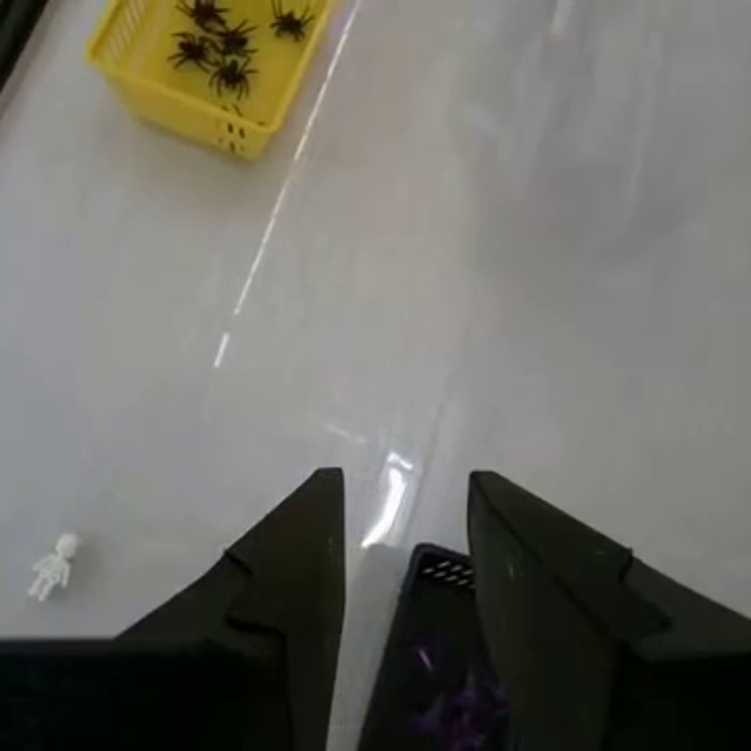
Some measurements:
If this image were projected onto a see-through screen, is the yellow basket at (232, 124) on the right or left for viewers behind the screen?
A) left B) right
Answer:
B
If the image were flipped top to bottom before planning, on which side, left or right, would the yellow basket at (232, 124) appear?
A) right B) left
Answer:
B
